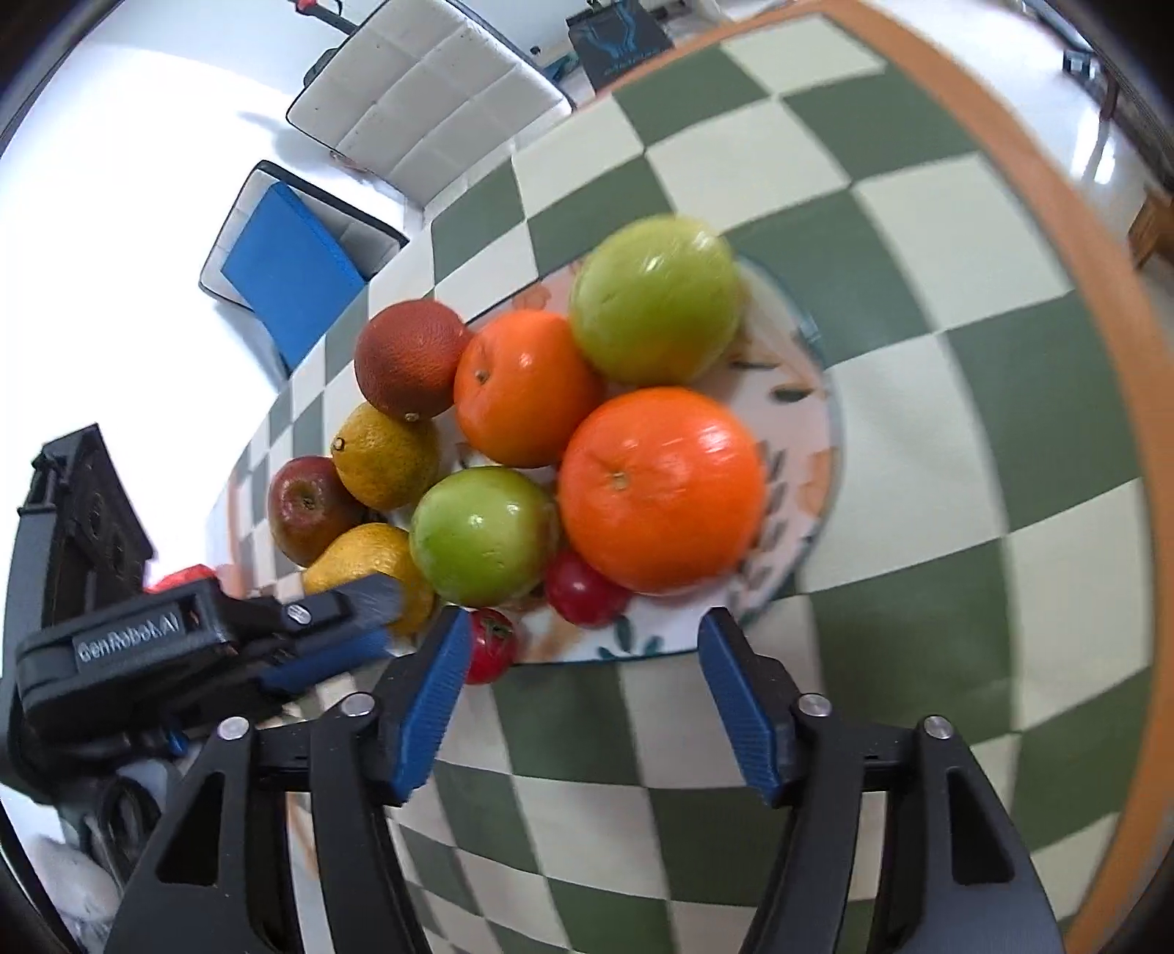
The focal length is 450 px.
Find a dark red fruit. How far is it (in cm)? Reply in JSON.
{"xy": [580, 594], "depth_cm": 15.3}
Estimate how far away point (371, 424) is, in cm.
19.4
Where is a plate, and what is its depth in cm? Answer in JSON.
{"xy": [768, 379], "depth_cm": 13.8}
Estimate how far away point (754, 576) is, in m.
0.132
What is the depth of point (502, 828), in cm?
21.1
